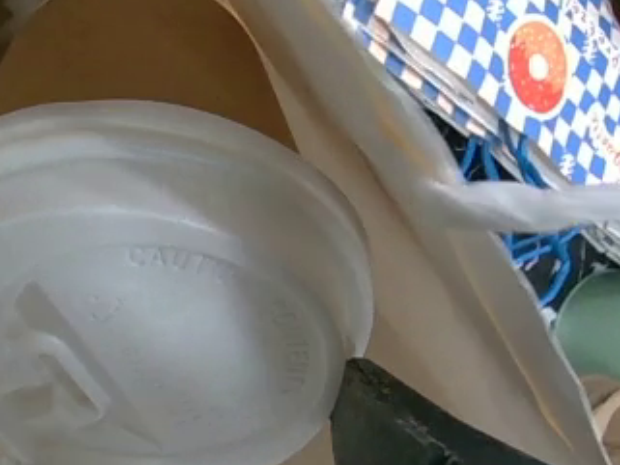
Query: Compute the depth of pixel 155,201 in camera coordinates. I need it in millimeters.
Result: 116 millimeters
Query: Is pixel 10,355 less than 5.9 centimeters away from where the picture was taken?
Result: no
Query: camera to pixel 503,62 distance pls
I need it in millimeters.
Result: 411 millimeters
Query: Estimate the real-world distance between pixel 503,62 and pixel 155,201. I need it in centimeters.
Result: 32.2 centimeters
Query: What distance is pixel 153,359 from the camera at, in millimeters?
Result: 132 millimeters
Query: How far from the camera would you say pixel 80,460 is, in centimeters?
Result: 14.1 centimeters
